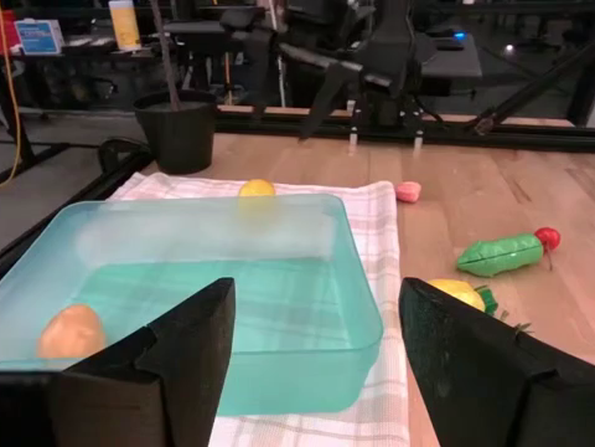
Would sliding the red berry at pixel (547, 235) a little rightward in the image bring it nearer to the tan potato at pixel (73, 334)? No
From the camera's point of view, which way should the gripper move to reach the tan potato at pixel (73, 334), left or right? Left
Measuring sideways from the red berry at pixel (547, 235), which edge of the frame, left or right, could a ruler reach only in the longest distance? Left
